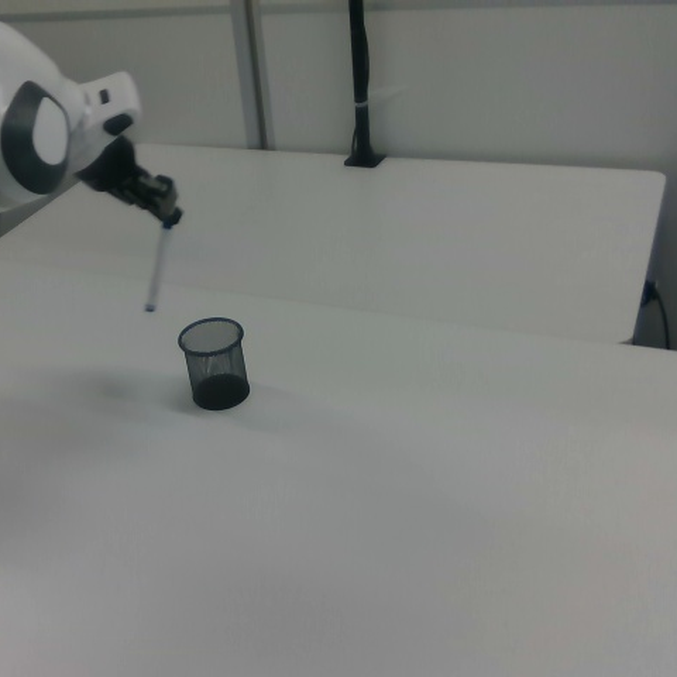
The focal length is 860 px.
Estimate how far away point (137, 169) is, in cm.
101.8
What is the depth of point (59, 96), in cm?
90.5
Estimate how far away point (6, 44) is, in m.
0.85
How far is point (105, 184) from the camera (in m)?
1.00
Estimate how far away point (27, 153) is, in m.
0.83
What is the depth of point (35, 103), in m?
0.84
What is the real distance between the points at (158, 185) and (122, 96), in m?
0.12
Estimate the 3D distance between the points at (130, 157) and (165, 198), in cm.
6.5
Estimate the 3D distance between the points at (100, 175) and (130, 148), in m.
0.05
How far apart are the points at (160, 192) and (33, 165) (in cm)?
21.2
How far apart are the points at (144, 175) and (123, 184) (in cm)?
3.3
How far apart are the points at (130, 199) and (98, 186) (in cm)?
7.9
